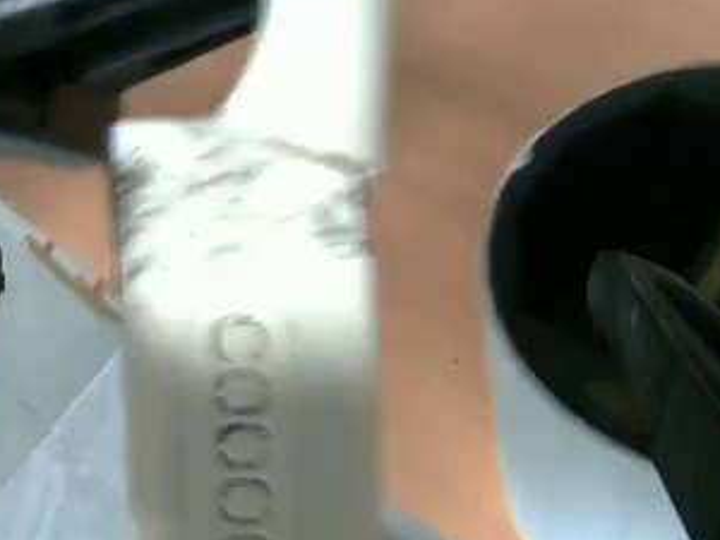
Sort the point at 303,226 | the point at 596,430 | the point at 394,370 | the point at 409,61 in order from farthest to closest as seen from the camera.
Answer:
the point at 409,61, the point at 394,370, the point at 596,430, the point at 303,226

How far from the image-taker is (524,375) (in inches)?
9.94

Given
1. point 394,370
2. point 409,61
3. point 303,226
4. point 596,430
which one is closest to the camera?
point 303,226

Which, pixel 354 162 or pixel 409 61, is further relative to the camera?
pixel 409 61

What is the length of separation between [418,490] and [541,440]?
19.0 centimetres

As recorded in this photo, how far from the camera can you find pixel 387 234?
21.24 inches

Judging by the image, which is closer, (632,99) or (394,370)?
(632,99)

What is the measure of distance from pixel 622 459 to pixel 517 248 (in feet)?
0.26

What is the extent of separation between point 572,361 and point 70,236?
0.47m

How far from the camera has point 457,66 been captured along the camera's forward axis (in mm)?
607

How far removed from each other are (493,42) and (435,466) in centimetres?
32.9

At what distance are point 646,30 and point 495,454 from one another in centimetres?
32.5

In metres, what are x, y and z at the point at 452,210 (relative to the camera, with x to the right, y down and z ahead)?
(0.059, -0.040, 0.539)

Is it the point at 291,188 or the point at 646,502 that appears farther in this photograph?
the point at 646,502

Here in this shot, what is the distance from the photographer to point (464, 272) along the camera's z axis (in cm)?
51.2

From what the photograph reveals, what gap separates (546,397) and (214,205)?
14.8 centimetres

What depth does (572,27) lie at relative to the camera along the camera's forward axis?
0.60 meters

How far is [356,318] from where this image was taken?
0.13 m

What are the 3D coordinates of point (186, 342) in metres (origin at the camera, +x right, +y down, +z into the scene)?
(-0.029, 0.012, 0.128)

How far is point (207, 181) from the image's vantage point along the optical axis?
135 mm

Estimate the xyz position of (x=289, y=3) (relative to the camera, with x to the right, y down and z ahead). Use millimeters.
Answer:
(-13, -48, 141)

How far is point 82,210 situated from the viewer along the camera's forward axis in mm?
626

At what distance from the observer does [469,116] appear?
57.9 centimetres
